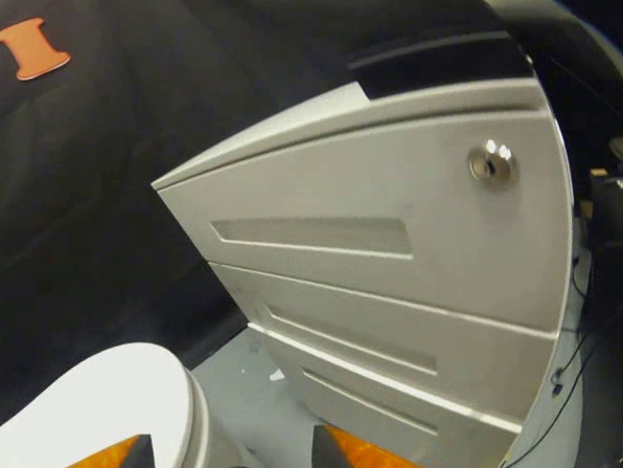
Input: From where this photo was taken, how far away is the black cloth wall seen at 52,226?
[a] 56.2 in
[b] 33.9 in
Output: b
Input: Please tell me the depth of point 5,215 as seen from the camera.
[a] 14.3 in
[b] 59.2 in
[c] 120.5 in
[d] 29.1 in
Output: d
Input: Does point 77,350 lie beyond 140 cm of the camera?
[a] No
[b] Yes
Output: a
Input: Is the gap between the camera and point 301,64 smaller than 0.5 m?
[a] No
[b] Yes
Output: a
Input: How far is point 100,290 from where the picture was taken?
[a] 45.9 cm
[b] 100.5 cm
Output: b
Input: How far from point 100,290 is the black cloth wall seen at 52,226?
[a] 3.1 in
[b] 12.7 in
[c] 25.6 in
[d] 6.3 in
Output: b
